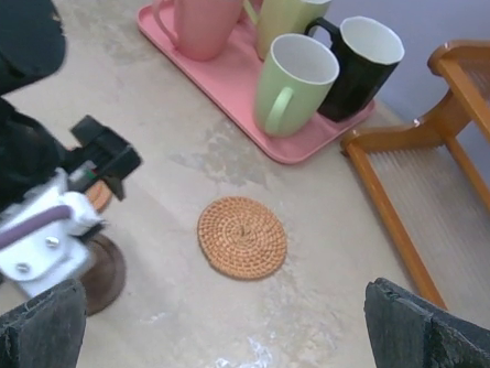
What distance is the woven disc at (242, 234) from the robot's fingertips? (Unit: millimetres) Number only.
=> 361
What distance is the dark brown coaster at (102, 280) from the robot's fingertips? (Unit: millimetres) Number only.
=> 300
